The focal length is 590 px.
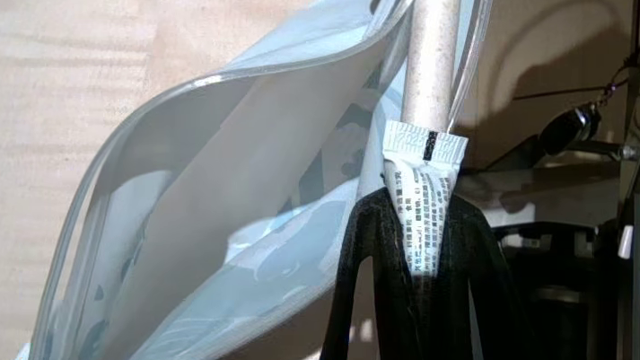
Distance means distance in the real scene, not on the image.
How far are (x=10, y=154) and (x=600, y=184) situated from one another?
712 mm

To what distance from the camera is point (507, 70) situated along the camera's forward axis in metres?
1.049

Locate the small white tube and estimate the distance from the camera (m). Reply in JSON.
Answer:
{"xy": [422, 168], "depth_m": 0.109}

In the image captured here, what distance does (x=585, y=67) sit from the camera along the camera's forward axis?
105.5 cm

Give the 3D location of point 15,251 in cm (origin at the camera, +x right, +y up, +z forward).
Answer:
(-11.9, -2.9, 23.5)

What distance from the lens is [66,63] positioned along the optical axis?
26.1cm

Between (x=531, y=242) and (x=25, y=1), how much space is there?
71.9 centimetres

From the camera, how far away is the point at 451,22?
0.123 meters

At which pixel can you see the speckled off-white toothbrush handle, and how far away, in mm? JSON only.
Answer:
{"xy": [431, 33], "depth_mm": 122}

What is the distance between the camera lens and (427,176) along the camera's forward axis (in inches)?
4.28

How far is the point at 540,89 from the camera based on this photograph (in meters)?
1.039

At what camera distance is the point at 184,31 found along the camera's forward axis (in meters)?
0.264

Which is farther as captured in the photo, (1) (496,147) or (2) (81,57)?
(1) (496,147)

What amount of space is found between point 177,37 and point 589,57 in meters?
0.987

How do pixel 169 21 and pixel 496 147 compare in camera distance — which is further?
pixel 496 147

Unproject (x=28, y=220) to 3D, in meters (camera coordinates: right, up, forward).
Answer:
(-0.115, -0.017, 0.239)

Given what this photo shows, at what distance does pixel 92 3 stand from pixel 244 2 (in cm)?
6.6

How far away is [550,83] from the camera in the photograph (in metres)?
1.044

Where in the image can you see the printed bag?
(210, 202)
